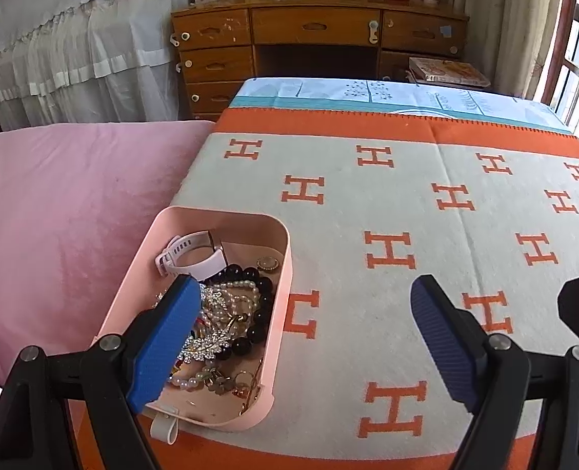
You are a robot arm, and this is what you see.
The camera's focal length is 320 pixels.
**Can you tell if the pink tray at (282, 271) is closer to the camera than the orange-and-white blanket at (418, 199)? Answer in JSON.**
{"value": true}

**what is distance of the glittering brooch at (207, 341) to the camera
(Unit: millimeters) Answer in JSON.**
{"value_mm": 218}

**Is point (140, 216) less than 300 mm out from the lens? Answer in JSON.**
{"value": false}

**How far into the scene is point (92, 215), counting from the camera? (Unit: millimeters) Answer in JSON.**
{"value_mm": 532}

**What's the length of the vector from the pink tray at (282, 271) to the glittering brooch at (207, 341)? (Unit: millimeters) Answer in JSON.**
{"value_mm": 77}

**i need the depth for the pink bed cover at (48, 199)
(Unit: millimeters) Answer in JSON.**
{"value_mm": 570}

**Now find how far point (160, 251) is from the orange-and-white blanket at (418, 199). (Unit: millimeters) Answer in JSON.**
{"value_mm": 276}

